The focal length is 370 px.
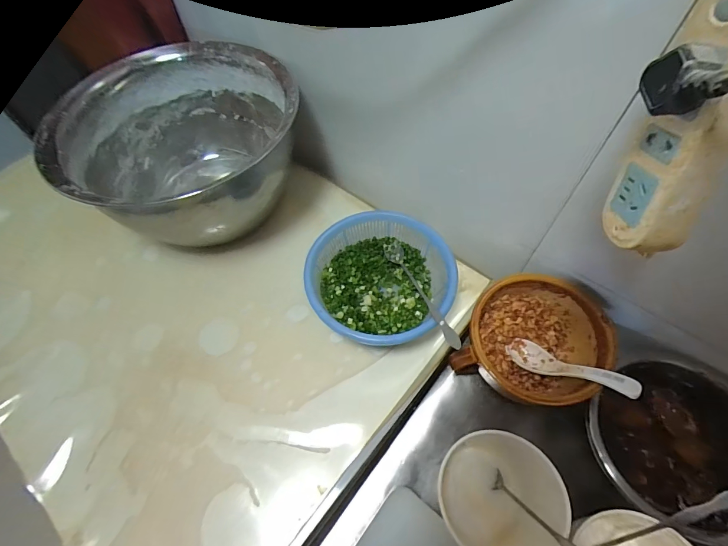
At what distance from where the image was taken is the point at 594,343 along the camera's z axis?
0.425m

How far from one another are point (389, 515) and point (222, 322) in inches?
11.93

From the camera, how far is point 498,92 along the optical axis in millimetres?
473

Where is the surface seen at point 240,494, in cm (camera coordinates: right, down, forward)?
(-12.7, 23.0, 38.0)

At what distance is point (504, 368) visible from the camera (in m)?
0.434

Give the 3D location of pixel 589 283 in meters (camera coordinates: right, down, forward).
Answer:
(0.267, 0.012, 0.435)

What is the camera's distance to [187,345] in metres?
0.468

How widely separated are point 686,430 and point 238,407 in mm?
490

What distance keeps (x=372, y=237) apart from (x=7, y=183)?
0.727 meters

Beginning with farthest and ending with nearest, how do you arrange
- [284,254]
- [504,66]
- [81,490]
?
[284,254] → [504,66] → [81,490]

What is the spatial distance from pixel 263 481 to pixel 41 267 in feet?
2.000

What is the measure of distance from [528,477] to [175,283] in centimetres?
50.8

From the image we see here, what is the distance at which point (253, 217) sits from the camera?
1.623 feet

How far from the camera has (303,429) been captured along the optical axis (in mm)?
417

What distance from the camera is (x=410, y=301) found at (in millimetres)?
470

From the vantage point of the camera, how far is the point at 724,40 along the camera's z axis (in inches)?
7.06

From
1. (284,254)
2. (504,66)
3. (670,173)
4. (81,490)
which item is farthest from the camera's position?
(284,254)

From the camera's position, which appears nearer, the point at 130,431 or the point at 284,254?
the point at 130,431

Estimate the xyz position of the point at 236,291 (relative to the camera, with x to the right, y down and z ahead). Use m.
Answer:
(-0.175, 0.025, 0.502)

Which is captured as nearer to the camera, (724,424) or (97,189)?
(724,424)

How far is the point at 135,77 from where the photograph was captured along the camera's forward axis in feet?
1.724

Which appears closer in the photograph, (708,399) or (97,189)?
(708,399)

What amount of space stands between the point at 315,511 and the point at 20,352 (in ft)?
1.347
